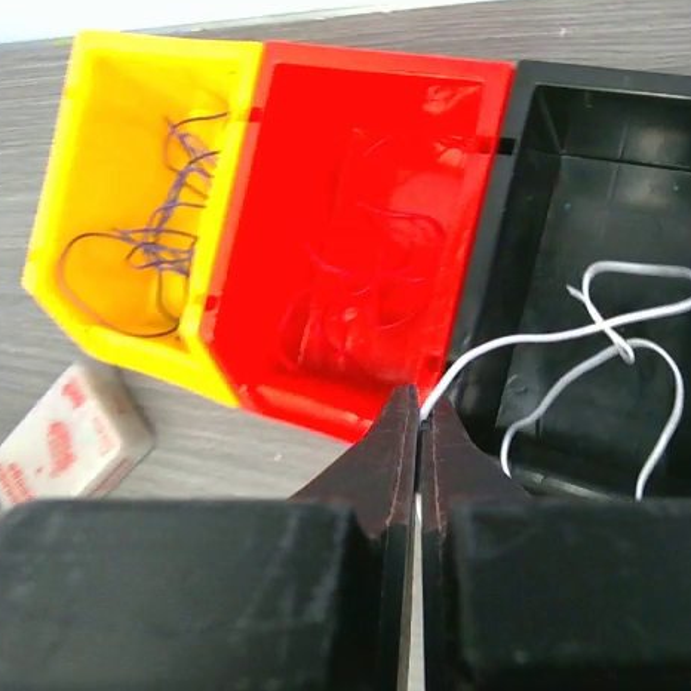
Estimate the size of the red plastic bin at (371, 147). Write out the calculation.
True size ≈ 17.7 cm
Edge pixels: (304, 426), (391, 54)
Apparent size = √((391 - 304)² + (426 - 54)²) = 382 px
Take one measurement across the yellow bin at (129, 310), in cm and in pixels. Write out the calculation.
True size ≈ 18.1 cm
Edge pixels: (127, 368), (151, 35)
Apparent size = √((151 - 127)² + (368 - 35)²) = 334 px
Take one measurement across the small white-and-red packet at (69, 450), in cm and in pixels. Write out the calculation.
True size ≈ 7.3 cm
Edge pixels: (30, 411), (108, 489)
Apparent size = √((108 - 30)² + (489 - 411)²) = 110 px
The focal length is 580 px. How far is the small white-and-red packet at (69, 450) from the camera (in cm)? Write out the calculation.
Distance from the camera = focal length × true size / apparent size = 580 × 7.3 / 110 = 38.5 cm
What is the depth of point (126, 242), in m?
0.349
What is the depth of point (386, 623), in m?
0.061
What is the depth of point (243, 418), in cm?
35.1
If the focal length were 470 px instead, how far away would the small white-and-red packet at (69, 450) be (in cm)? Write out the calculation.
Distance from the camera = focal length × true size / apparent size = 470 × 7.3 / 110 = 31.2 cm
